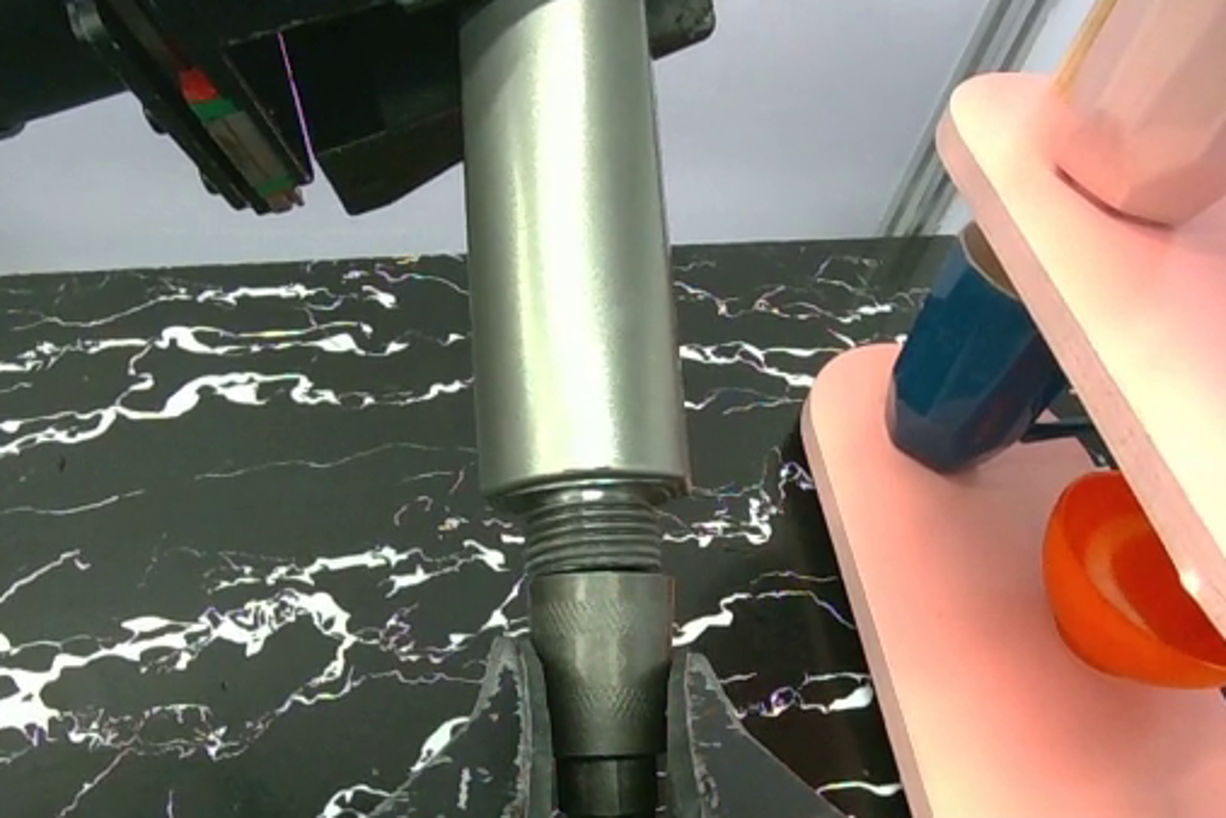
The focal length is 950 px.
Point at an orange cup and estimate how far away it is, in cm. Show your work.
Pixel: (1181, 644)
Edge pixels: (1058, 504), (1177, 686)
Size in pixels = √((1177 − 1058)² + (686 − 504)²) = 217 px
Real size ≈ 9.1 cm
Distance = focal length × real size / size in pixels = 950 × 9.1 / 217 = 39.8 cm
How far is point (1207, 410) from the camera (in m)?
0.293
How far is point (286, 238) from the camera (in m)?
0.549
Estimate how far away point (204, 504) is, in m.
0.413
